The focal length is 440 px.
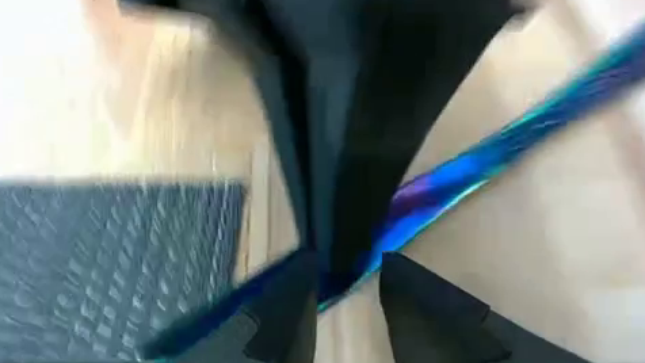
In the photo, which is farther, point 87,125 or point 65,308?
point 87,125

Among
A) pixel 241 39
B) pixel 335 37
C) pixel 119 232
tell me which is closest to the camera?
pixel 335 37

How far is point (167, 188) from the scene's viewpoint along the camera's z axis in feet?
0.53

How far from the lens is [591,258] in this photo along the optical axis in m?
0.14

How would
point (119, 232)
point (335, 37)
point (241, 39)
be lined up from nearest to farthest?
1. point (335, 37)
2. point (241, 39)
3. point (119, 232)

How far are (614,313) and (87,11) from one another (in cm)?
25.4

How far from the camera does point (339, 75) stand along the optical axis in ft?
0.31

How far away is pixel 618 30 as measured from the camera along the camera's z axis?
0.19 meters

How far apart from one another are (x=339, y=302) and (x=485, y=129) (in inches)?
3.42

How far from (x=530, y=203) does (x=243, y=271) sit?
9.8 centimetres

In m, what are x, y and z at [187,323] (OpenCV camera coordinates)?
(-0.041, 0.043, 0.131)

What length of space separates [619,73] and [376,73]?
14.0 centimetres

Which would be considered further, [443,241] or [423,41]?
[443,241]

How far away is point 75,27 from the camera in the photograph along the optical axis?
0.689 ft

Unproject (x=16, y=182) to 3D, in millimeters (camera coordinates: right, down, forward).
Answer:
(-117, 0, 164)

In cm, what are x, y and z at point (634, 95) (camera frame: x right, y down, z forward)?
(12.1, -3.3, 17.3)

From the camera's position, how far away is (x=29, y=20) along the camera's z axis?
0.21 metres

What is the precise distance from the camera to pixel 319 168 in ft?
0.37

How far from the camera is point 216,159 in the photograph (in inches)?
6.58

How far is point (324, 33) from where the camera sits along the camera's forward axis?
9.4 centimetres

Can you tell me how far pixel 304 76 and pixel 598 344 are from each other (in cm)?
11.2

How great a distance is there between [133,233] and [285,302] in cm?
9.6

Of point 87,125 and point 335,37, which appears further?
point 87,125
